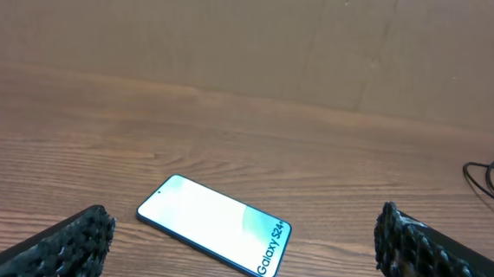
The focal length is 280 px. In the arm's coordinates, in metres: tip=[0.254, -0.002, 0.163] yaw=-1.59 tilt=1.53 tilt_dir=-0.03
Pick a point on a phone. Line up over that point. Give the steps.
Phone: pixel (214, 224)
Where the gripper would land: below the picture
Offset right in the picture ≈ -0.005 m
Offset up in the picture ≈ 0.141 m
Picture right, in the arm's axes = (cos(yaw), sin(yaw)) = (cos(-1.59), sin(-1.59)) = (-0.019, -1.000)
Picture up, in the arm's axes = (-sin(yaw), cos(yaw)) = (1.000, -0.019)
Move = offset right × picture right + offset up × picture up = -0.005 × (-0.019, -1.000) + 0.141 × (1.000, -0.019) = (0.141, 0.002) m
New position = tip + move = (0.254, -0.002) + (0.141, 0.002) = (0.395, 0.000) m
Distance to move = √(0.141² + 0.002²) = 0.141 m
Lined up before moving (within 0.02 m)? 0.141 ≥ 0.02, so no
